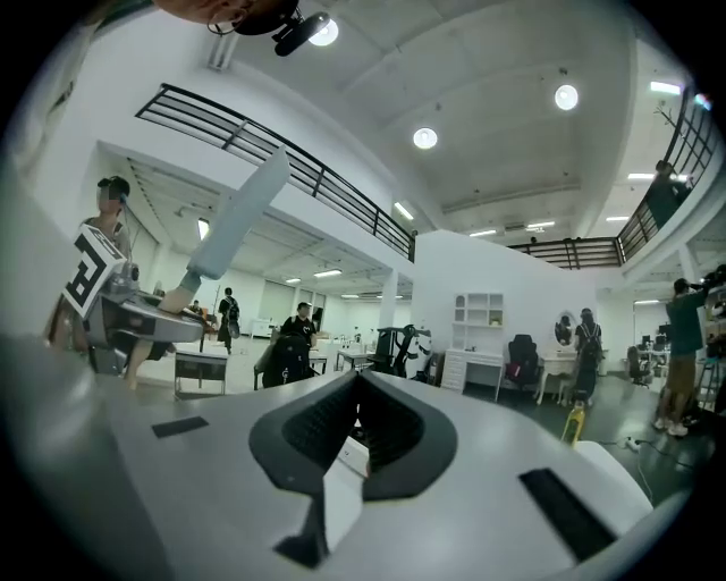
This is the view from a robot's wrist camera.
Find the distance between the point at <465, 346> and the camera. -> Approximately 298.0cm
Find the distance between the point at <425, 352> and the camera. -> Approximately 315.4cm
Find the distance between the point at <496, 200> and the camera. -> Approximately 492.9cm
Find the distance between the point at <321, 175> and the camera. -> Approximately 267.8cm
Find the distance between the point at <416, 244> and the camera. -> Approximately 440.2cm
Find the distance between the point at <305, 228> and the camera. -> Approximately 251.8cm
